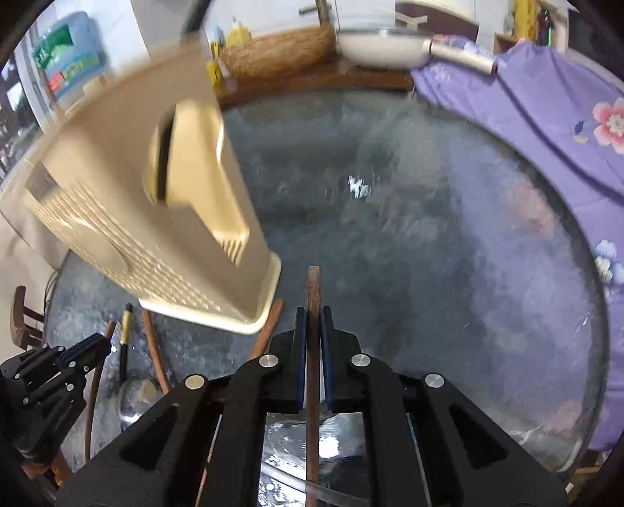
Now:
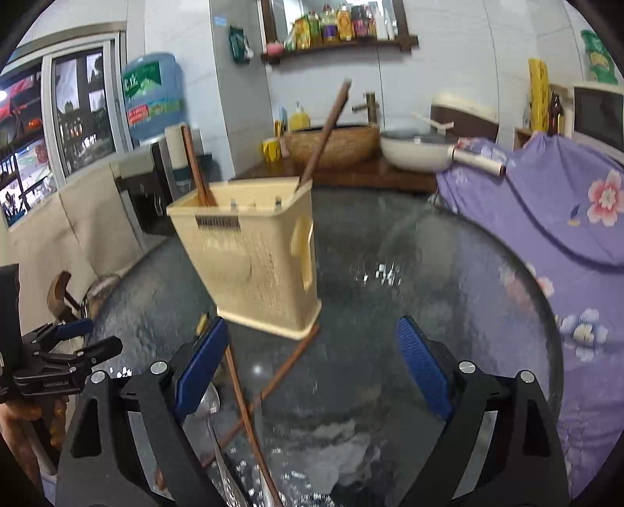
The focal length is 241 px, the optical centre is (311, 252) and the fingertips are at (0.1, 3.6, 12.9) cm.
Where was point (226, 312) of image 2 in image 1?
[149, 304]
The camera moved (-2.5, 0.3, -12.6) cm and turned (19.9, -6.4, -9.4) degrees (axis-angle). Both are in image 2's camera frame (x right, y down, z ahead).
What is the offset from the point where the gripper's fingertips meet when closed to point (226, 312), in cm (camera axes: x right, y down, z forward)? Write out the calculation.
Match in image 1: (149, 304)
Lens distortion: too large to triangulate
Depth by eye ~ 29.6 cm
Right of the camera ~ -11.2 cm
Down from the camera ~ 8.0 cm
Offset = (right, down, depth) - fingertips = (-11.2, 8.0, 29.6) - (0.1, 3.6, 12.9) = (-11.3, 4.4, 16.7) cm
Between the fingers? no
